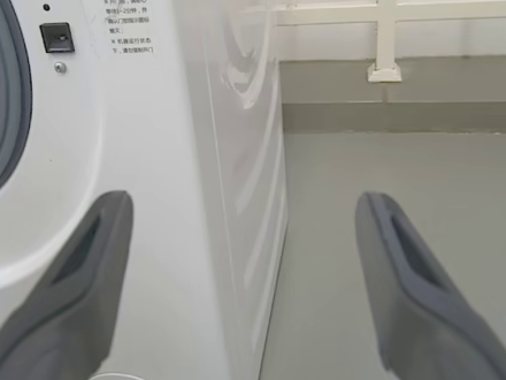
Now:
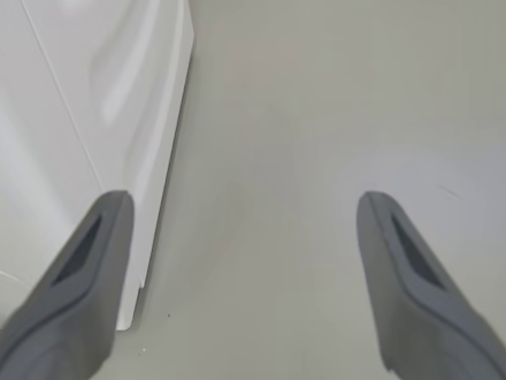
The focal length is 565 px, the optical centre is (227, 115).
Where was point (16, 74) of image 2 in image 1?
[218, 253]
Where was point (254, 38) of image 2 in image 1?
[337, 226]
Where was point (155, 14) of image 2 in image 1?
[271, 206]
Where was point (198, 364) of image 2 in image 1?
out of view
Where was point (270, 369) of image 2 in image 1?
out of view
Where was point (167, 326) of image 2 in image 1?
out of view
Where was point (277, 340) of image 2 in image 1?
out of view
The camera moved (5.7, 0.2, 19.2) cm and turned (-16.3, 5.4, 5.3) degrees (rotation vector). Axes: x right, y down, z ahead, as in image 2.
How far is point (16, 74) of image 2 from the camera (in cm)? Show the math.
Match in image 1: (218, 253)
Lens distortion: small
Corrected for the turn = (218, 253) rotated by (16.3, -5.4, -5.3) degrees = (170, 93)
Shift in x = 170 - 16 = 154 px
Pixels from centre = 170 - 227 = -57 px
Depth = (focal length * move right - pixels from centre * move ahead) / shift = (565 * 5.7 - (-57) * 19.2) / 154 = (3220.5 - (-1094.4)) / 154 = 4314.9 / 154 = 28.0 cm
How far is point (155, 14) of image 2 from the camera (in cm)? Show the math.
Match in image 1: (271, 206)
Lens distortion: small
Corrected for the turn = (271, 206) rotated by (16.3, -5.4, -5.3) degrees = (218, 42)
Shift in x = 218 - 155 = 63 px
Pixels from centre = 218 - 227 = -9 px
Depth = (focal length * move right - pixels from centre * move ahead) / shift = (565 * 5.7 - (-9) * 19.2) / 63 = (3220.5 - (-172.8)) / 63 = 3393.3 / 63 = 53.9 cm
